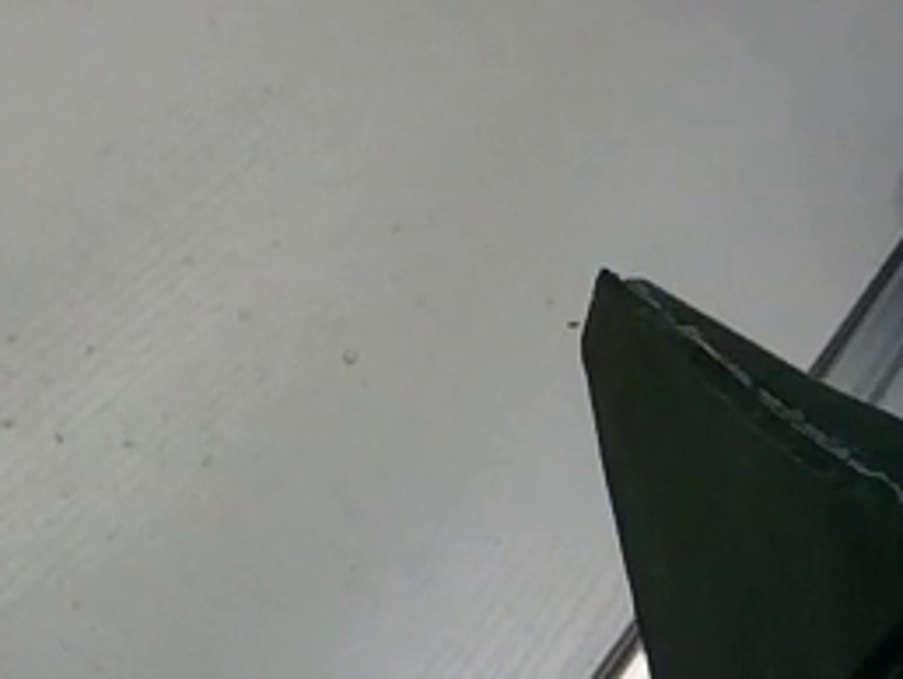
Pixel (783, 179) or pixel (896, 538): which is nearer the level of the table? pixel (783, 179)
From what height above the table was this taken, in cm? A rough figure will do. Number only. 40
